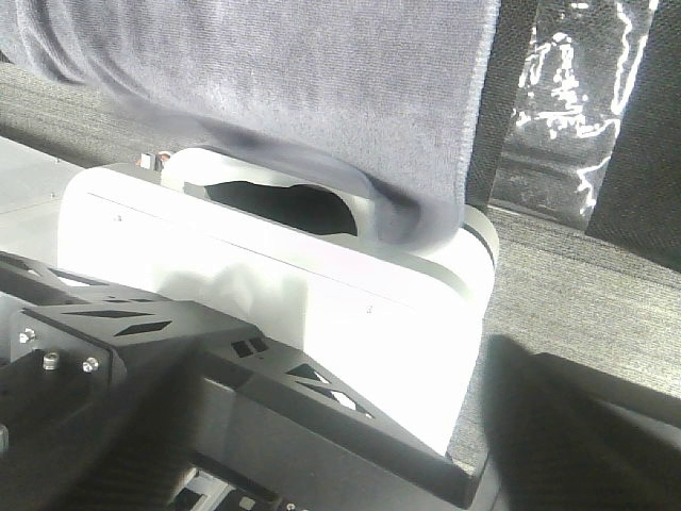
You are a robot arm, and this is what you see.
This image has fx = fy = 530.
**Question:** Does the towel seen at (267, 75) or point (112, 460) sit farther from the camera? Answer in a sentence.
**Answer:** Given the towel seen at (267, 75) and point (112, 460), the farther one from the lens is the towel seen at (267, 75).

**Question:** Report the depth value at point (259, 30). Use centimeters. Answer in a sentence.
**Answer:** In camera coordinates, point (259, 30) has a depth of 27.2 centimeters.

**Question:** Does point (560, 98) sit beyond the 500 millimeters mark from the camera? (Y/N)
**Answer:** N

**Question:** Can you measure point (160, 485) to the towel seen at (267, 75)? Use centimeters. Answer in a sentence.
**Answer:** distance from point (160, 485) to the towel seen at (267, 75) is roughly 22.2 centimeters

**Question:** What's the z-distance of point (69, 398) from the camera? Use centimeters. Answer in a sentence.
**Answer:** In this image, the depth of point (69, 398) is roughly 32.7 centimeters.

